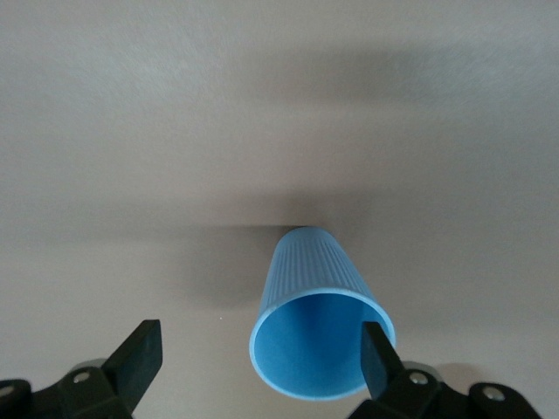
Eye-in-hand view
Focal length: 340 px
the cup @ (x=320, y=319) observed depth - 25.7 centimeters.
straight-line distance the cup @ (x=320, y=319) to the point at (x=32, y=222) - 24.1 centimeters.
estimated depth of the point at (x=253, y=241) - 28.0 centimeters.
